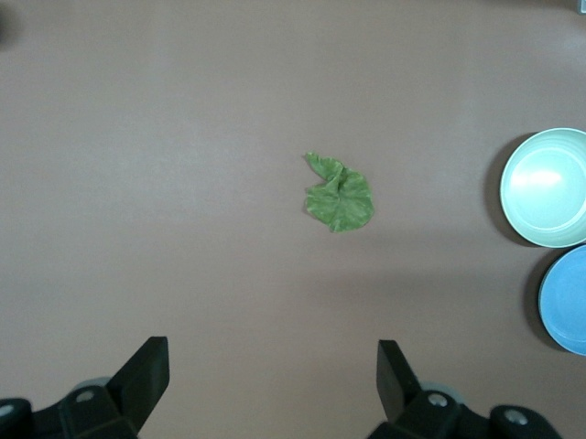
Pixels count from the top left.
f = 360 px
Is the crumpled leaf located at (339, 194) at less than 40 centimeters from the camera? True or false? False
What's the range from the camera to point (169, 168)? About 59 centimeters
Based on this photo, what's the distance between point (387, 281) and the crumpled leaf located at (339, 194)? About 17 centimeters
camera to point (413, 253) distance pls About 61 centimeters
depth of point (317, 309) About 61 centimeters
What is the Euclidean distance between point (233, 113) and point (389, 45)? About 28 centimeters
